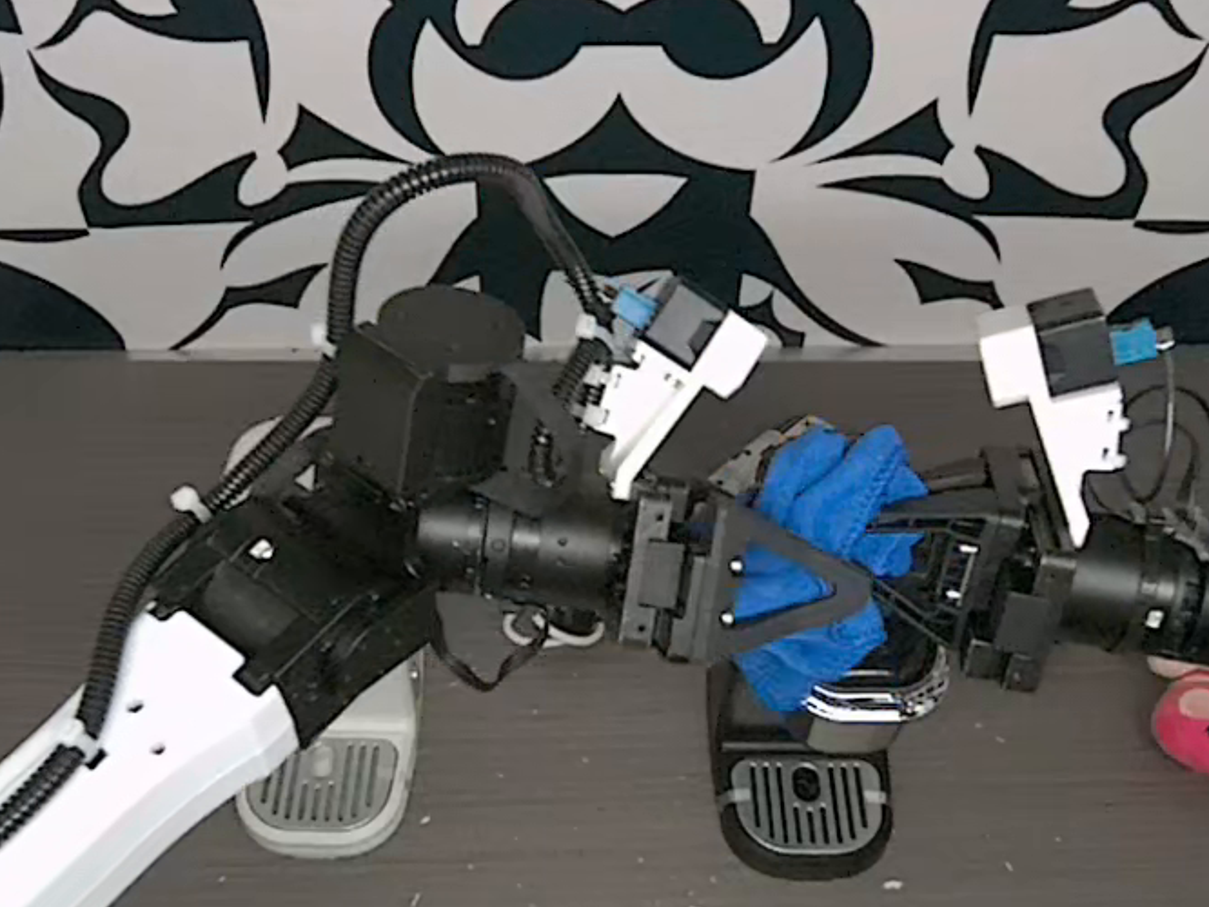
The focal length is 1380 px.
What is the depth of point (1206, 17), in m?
1.02
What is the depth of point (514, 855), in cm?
93.3
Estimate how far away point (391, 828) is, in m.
0.93
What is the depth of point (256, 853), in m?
0.92
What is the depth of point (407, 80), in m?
1.05
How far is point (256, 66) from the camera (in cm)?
104.4
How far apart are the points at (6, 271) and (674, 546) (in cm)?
85.5
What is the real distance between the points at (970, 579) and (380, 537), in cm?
23.3
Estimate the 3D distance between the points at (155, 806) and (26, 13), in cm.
75.9
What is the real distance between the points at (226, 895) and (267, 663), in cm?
50.1
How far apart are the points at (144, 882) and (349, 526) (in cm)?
14.9
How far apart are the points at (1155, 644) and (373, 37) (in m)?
0.73
